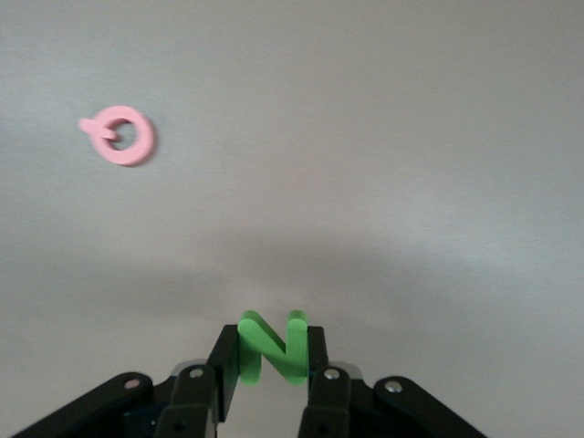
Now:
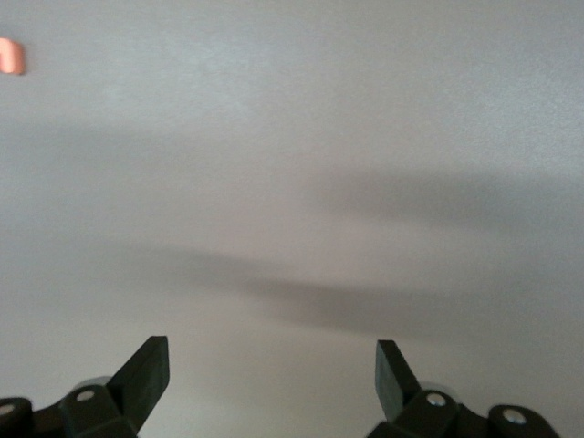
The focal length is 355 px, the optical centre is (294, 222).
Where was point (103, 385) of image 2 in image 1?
on the gripper
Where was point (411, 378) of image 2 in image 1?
on the gripper
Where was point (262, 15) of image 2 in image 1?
[181, 227]
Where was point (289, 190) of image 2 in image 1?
hidden
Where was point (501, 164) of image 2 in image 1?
hidden
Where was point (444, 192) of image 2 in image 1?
hidden
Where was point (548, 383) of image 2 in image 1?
out of view
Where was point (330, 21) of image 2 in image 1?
[246, 246]
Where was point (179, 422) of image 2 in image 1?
out of view
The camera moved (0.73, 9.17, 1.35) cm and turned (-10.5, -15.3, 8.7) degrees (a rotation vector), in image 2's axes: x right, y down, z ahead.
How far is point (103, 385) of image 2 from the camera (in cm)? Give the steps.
Match in image 1: it moves with the camera, so can't triangulate
Estimated depth ≈ 11.1 cm
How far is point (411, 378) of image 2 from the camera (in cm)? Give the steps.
Match in image 1: it moves with the camera, so can't triangulate
Estimated depth ≈ 11.8 cm
